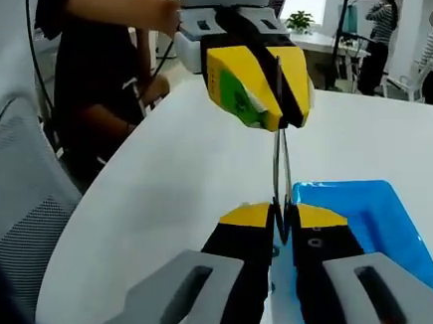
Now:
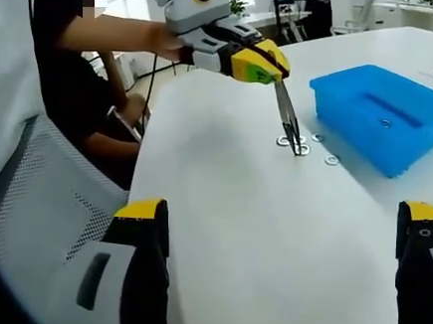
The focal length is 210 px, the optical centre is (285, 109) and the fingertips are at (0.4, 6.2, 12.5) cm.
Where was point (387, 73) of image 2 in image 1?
[397, 202]
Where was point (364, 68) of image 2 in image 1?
[377, 183]
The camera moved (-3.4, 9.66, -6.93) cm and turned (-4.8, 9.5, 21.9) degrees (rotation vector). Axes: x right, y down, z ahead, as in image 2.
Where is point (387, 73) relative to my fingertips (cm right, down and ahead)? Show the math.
In image 1: (397, 202)
Lens distortion: too large to triangulate
Depth by eye ≈ 28.8 cm
Right of the camera ≈ 15.5 cm
Down from the camera ≈ -5.5 cm
From the fingertips = (right, down, depth) - fingertips = (15.5, -5.5, 28.8) - (0.4, 6.2, 12.5) = (15.1, -11.7, 16.3) cm
Is that point where the fingertips would close? no
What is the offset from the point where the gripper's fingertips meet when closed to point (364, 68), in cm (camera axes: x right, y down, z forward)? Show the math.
In image 1: (377, 183)
Lens distortion: too large to triangulate
Depth by eye ≈ 31.6 cm
Right of the camera ≈ 12.8 cm
Down from the camera ≈ -6.6 cm
From the fingertips = (right, down, depth) - fingertips = (12.8, -6.6, 31.6) - (0.4, 6.2, 12.5) = (12.4, -12.8, 19.1) cm
Is that point where the fingertips would close? no
